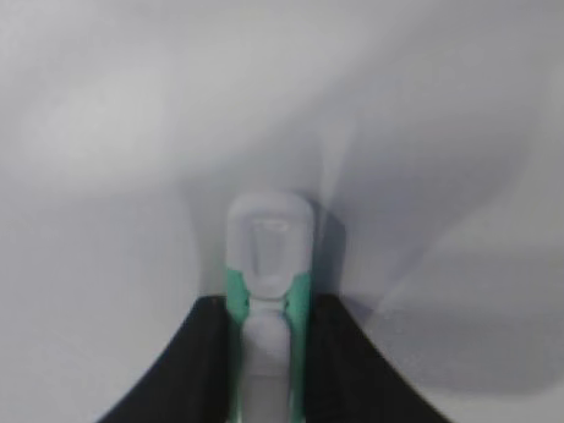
<question>For the log: distance between pixel <38, 307> and pixel <208, 55> (centimeters)? A rough figure will do. Leave out the unit.</question>
<answer>6</answer>
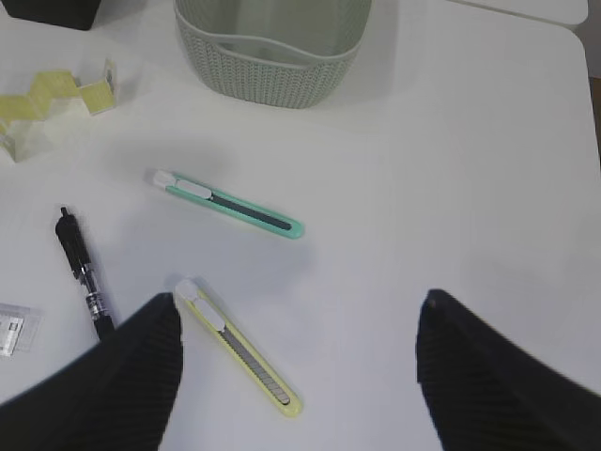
<question>For the log: distance between pixel <286, 104> and pixel <27, 197> (centimeters)? A rough figure will do. Leave out the unit.</question>
<answer>23</answer>
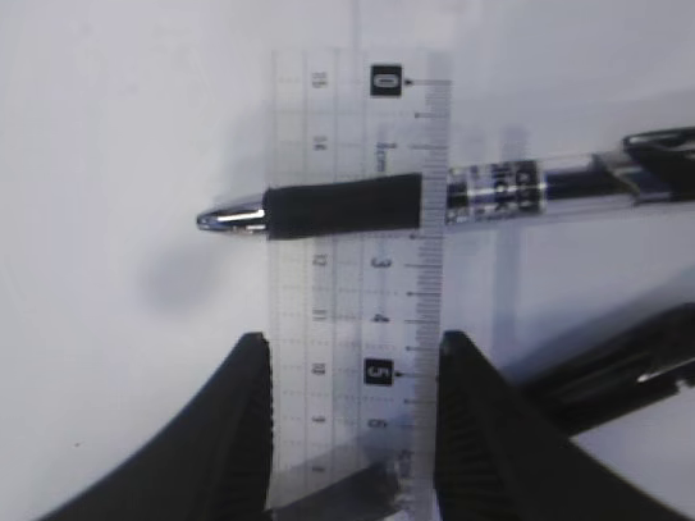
<question>For the log: distance between pixel <192, 4> and pixel <595, 21> (centimeters)? A rough figure will do. Leave out the unit.</question>
<answer>8</answer>
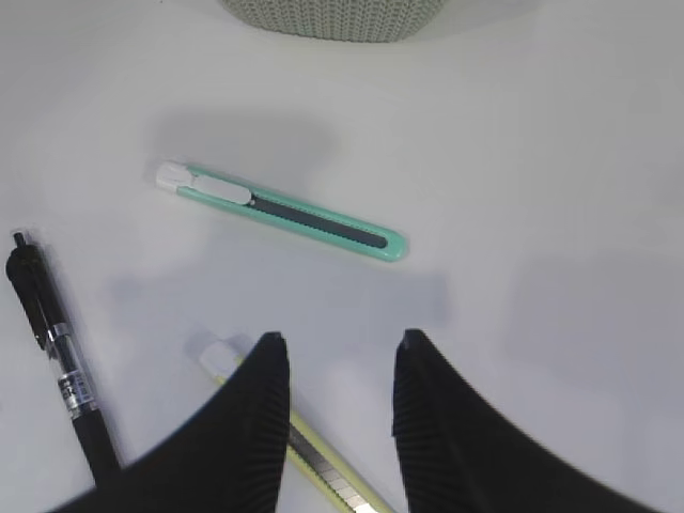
<question>For the log: distance between pixel <111, 43> and pixel <413, 155> (centimeters)? A rough figure will do. Leave out the unit.</question>
<answer>18</answer>
